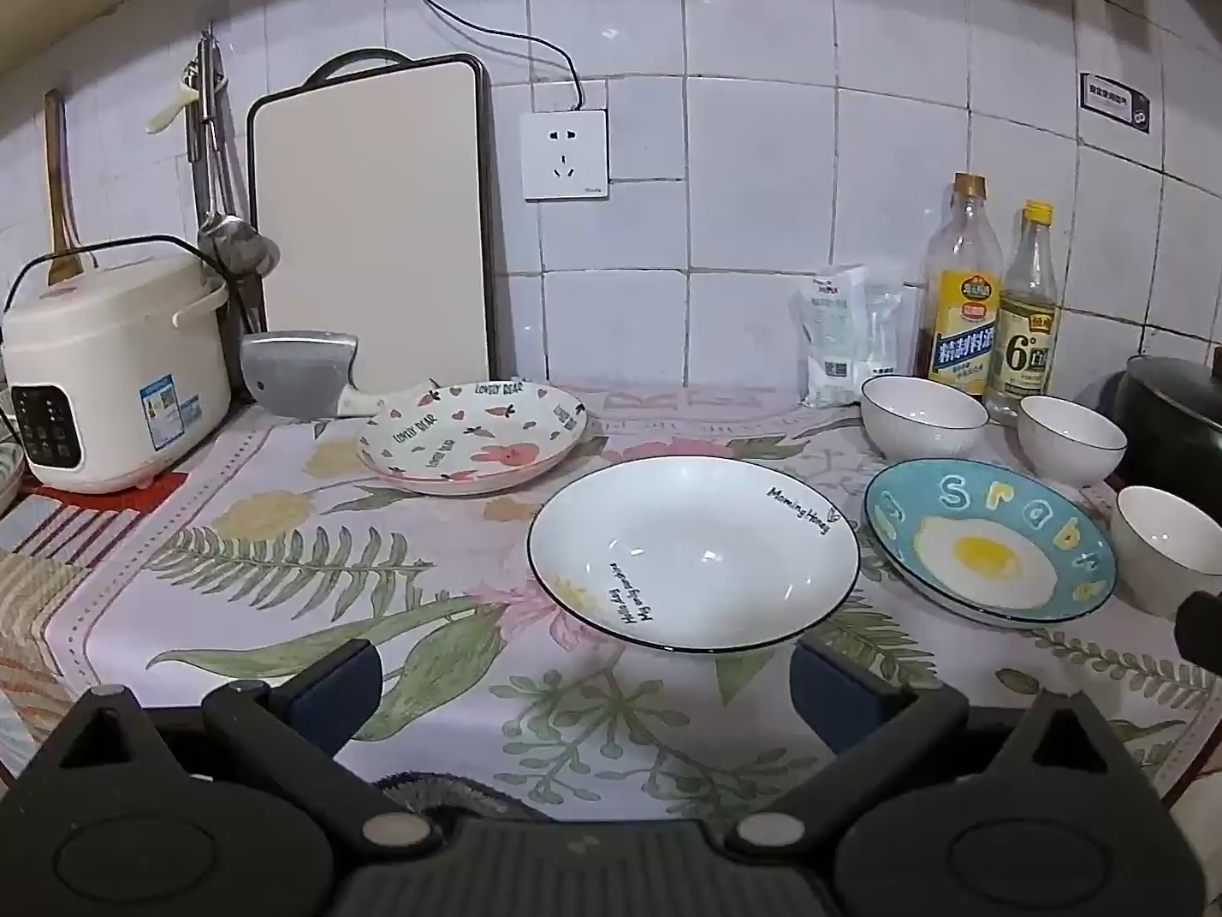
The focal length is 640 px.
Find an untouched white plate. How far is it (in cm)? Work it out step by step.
Position in the image: (688, 552)
Opposite edges: (529, 554), (857, 554)
Span in the image = 857 - 529 = 328 px
Real span: about 20.0 cm
Depth = focal length * real span / span in the image = 640 * 20.0 / 328 = 39.0 cm
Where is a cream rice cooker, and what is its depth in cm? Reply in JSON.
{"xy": [117, 378], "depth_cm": 47.9}
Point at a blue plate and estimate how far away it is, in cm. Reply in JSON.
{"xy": [978, 537], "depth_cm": 40.4}
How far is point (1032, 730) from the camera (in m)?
0.066
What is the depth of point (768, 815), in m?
0.061
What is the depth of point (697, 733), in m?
0.303
